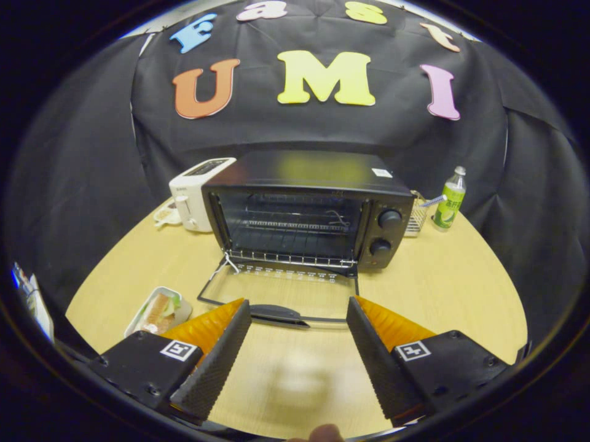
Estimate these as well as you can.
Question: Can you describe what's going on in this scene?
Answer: A two-jawed gripper reaches over a light wooden table toward a black countertop oven. Around the oven are a white appliance, a bottle with a green label and a small white container with something orange and green in it. Colourful letters hang on a black cloth backdrop behind the table.

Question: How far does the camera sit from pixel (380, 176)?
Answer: 305 mm

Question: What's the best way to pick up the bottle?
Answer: Grip it gently around the middle, keeping it upright.

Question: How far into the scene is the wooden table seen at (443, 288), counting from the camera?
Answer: 298 mm

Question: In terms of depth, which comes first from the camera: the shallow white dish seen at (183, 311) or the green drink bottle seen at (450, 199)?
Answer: The shallow white dish

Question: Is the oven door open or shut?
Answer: The oven door is open, folded down toward the table.

